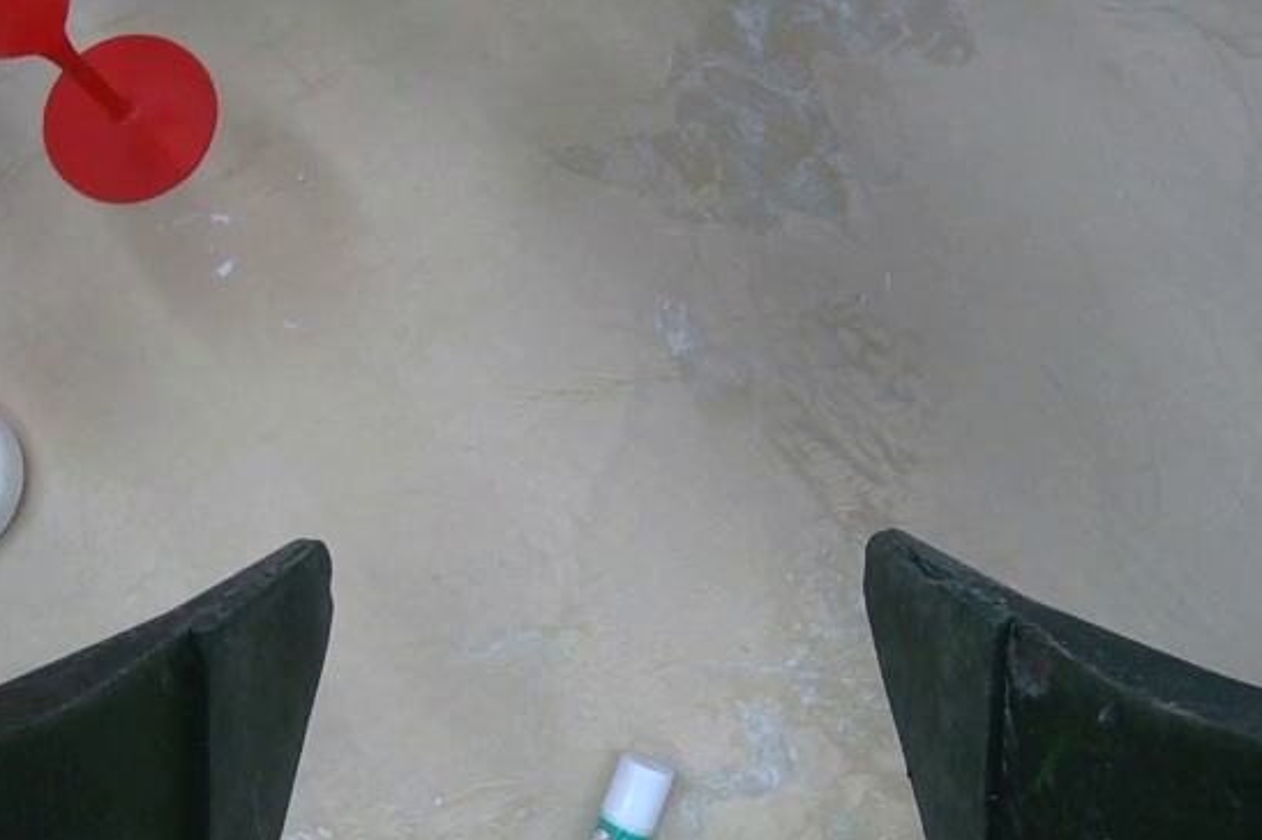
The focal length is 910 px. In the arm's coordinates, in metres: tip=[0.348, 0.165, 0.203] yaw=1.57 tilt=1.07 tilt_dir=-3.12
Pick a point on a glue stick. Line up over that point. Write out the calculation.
Glue stick: at (642, 783)
Where the gripper would land: (616, 581)
Error right in the picture: about 0.008 m
Error up in the picture: about -0.070 m
Picture right, in the arm's axes = (cos(yaw), sin(yaw)) = (cos(1.57), sin(1.57)) = (0.001, 1.000)
Picture up, in the arm's axes = (-sin(yaw), cos(yaw)) = (-1.000, 0.001)
Move = error right * picture right + error up * picture up = 0.008 * (0.001, 1.000) + (-0.070) * (-1.000, 0.001) = (0.070, 0.008) m
New position = tip + move = (0.348, 0.165) + (0.070, 0.008) = (0.418, 0.173) m
Distance to move = sqrt(0.070^2 + 0.008^2) = 0.070 m
Lined up already (within 0.02 m)? 0.070 >= 0.02, so no
